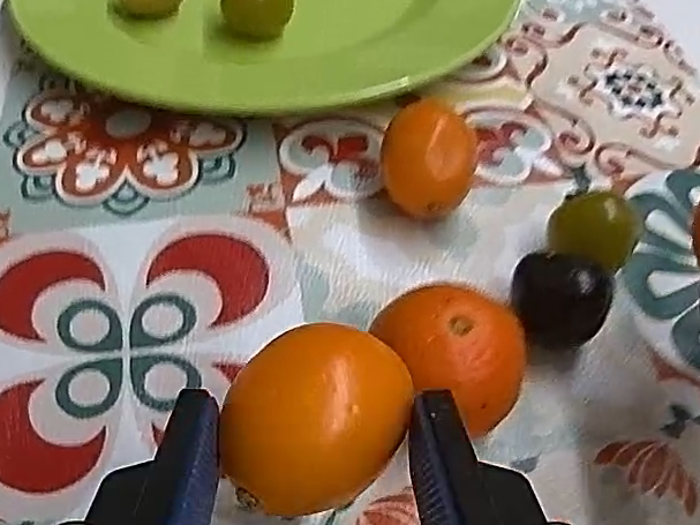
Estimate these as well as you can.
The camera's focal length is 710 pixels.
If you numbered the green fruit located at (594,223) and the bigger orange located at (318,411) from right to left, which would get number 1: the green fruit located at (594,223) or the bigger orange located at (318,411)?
The green fruit
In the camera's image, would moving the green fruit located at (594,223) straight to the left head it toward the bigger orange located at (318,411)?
Yes
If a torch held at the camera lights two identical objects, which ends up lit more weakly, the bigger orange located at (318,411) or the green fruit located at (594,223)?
The green fruit
